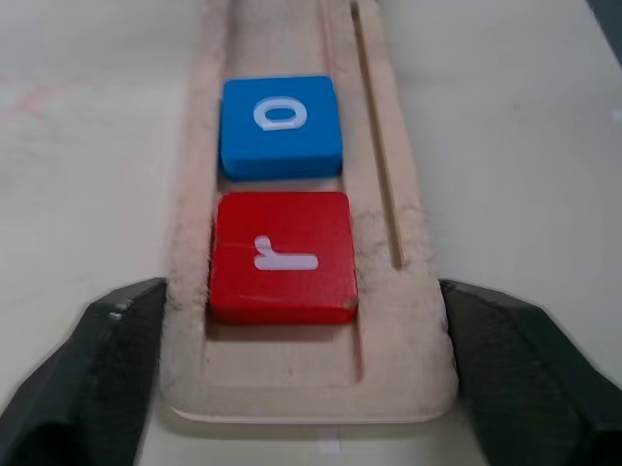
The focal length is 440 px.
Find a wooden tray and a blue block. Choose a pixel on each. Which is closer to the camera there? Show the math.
Wooden tray: pixel (379, 368), depth ~ 8.2 cm
Blue block: pixel (279, 122), depth ~ 10.7 cm
Comparison: 8.2 < 10.7
Closer to the camera: wooden tray
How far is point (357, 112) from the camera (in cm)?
11.1
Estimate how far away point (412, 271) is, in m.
0.09
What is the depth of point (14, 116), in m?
0.12
